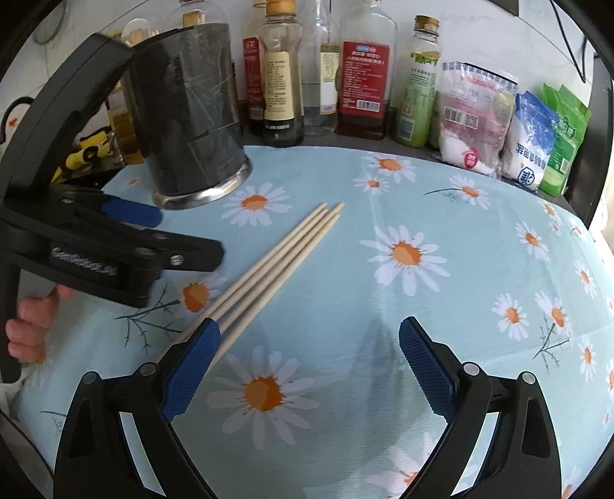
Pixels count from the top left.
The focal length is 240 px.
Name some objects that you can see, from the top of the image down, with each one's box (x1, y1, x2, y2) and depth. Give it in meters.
1. black cylindrical container: [124, 23, 251, 209]; 0.131 m
2. wooden chopstick: [220, 203, 344, 334]; 0.155 m
3. wooden chopstick: [156, 203, 327, 362]; 0.170 m
4. wooden chopstick: [207, 209, 328, 321]; 0.131 m

